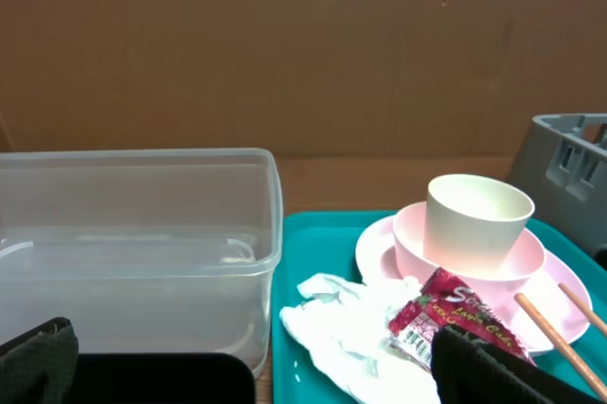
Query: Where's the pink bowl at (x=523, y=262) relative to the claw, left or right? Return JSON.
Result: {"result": "right"}
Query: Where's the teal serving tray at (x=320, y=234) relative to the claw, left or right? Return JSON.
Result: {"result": "right"}
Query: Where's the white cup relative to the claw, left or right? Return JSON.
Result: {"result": "right"}
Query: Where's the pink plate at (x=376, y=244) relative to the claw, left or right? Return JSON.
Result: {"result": "right"}
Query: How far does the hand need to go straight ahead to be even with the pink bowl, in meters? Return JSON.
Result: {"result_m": 0.176}
